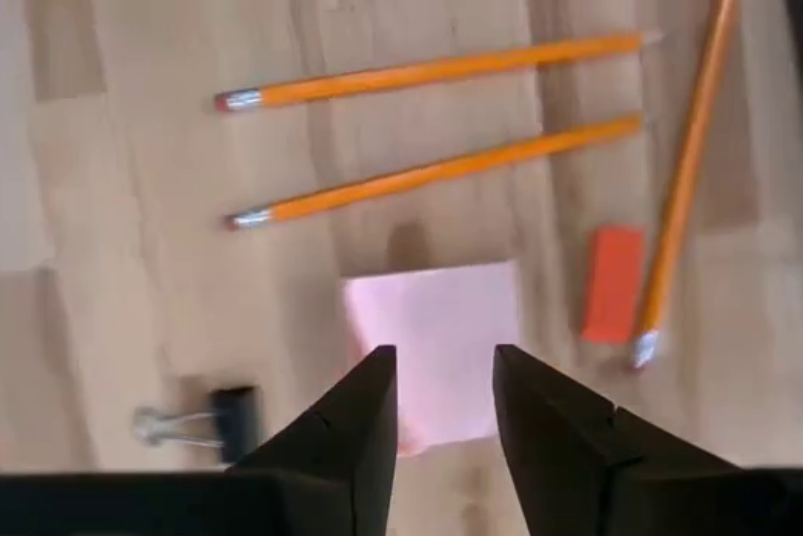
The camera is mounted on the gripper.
the pencil near (401, 181) in-plane TCP correction (centimeters; positive means right and up): (-1.2, 1.9)
the pencil near (401, 181) camera depth (centimeters): 21.0
